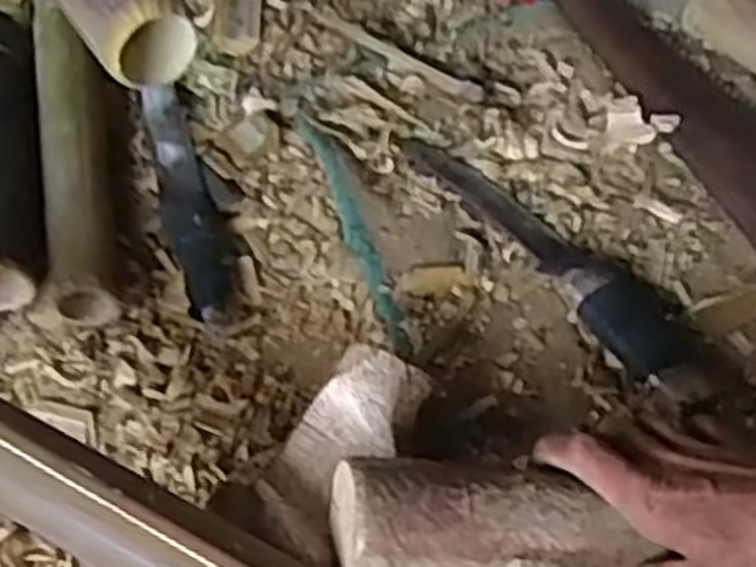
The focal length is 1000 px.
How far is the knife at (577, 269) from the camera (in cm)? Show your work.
Opposite edges: (418, 139), (684, 401)
Actual size across the view ≈ 25.9 cm
Size in pixels = √((684 - 418)² + (401 - 139)²) = 373 px
Distance = focal length × actual size / size in pixels = 1000 × 25.9 / 373 = 69.4 cm
